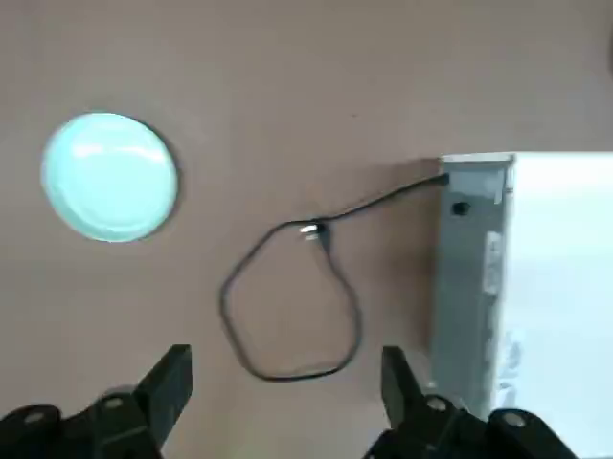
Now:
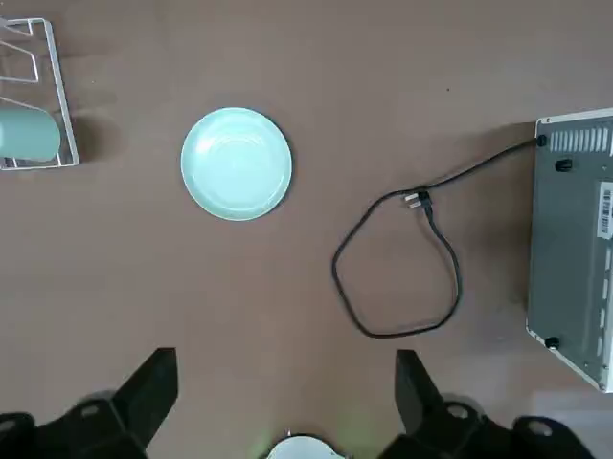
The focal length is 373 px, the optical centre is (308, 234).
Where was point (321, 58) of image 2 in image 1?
[214, 68]
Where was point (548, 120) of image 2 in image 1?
[449, 159]
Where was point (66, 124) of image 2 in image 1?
out of view
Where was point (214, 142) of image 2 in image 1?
[85, 151]
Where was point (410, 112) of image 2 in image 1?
[310, 136]
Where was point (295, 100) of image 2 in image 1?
[183, 112]
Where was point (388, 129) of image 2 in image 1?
[286, 153]
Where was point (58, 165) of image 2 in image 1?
out of view
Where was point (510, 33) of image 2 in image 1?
[417, 64]
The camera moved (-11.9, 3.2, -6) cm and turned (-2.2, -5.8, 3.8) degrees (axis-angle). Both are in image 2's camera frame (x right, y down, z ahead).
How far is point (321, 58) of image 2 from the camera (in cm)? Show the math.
In image 1: (214, 68)
Lens distortion: small
Without the rotation = (214, 68) rotated by (2.2, 5.8, -3.8) degrees = (241, 60)
Disparity in x = 241 - 321 = -80 px
Pixels from centre = 241 - 308 = -67 px
Depth = (focal length * move right - pixels from centre * move ahead) / disparity = (373 * (-11.9) - (-67) * (-6)) / (-80) = (-4438.7 - 402) / (-80) = -4840.7 / (-80) = 60.5 cm
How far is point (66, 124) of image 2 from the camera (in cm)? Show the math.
In image 1: out of view, so can't triangulate
Estimated depth: about 61.8 cm
